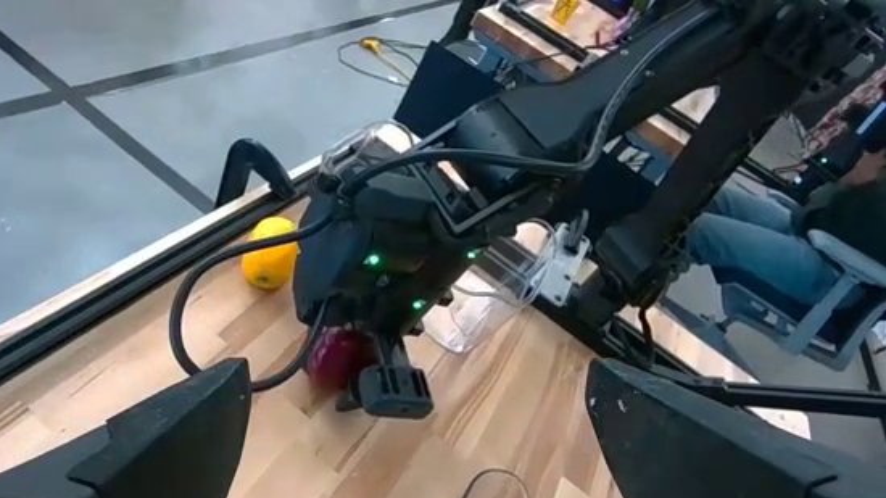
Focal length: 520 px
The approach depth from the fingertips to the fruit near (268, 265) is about 38.0 centimeters.
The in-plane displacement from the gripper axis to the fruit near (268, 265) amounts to 11.5 centimeters to the left and 8.8 centimeters down.
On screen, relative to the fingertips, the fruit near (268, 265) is higher.
